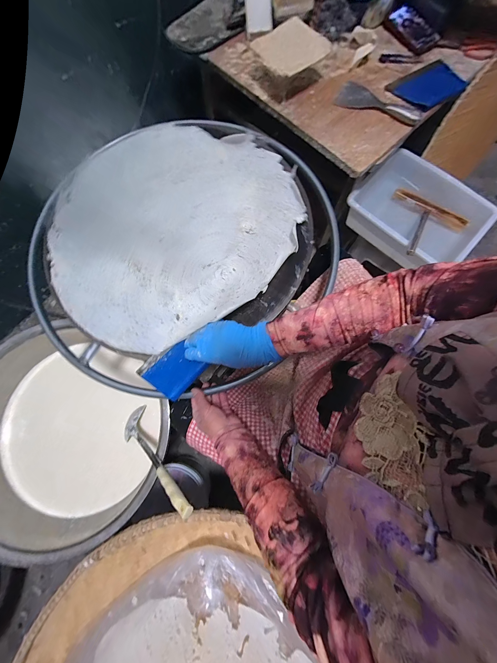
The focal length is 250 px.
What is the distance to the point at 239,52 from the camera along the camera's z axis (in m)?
0.708

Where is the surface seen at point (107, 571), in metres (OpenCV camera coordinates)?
(-0.307, 0.521, 0.536)

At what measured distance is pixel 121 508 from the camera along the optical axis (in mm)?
592

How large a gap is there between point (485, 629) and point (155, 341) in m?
0.485

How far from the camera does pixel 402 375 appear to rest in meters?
0.206

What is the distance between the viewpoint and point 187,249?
0.529m

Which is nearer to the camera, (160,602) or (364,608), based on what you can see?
(364,608)

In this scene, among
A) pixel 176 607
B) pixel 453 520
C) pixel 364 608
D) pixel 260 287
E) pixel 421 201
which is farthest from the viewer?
pixel 421 201

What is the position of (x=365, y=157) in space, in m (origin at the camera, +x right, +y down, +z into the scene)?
(0.289, -0.430, 0.610)

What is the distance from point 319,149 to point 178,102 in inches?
30.35

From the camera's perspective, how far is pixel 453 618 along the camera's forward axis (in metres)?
0.128

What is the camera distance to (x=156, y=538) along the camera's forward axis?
55.4 centimetres

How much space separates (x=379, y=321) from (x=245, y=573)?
553mm

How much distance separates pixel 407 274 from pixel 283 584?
403 mm

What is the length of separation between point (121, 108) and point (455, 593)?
1295 mm

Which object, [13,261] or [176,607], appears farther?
[13,261]

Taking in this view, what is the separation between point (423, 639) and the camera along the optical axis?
0.155 metres

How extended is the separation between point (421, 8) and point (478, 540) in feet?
4.021

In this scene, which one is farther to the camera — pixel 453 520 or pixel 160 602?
pixel 160 602

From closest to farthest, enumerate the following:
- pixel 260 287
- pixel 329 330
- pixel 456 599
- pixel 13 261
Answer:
1. pixel 456 599
2. pixel 329 330
3. pixel 260 287
4. pixel 13 261

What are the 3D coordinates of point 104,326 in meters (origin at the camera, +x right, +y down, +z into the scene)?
(-0.283, -0.009, 0.485)

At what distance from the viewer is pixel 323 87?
0.670 m

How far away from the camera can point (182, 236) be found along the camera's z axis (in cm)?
53.8
